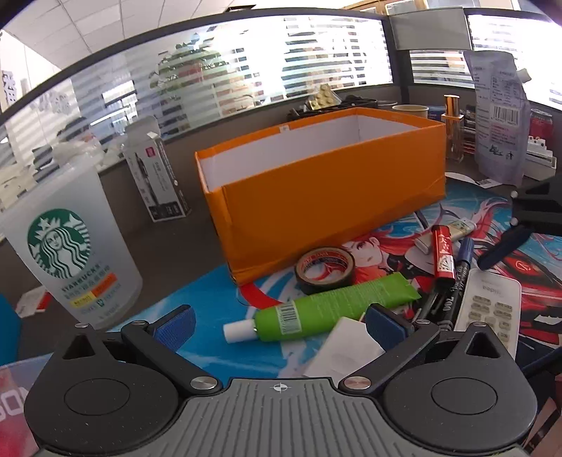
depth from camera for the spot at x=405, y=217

approximately 28.9 centimetres

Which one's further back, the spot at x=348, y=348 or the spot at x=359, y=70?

the spot at x=359, y=70

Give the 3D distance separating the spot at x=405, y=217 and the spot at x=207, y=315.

approximately 24.6 centimetres

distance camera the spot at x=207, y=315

approximately 23.4 centimetres

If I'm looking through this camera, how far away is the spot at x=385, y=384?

approximately 5.8 centimetres

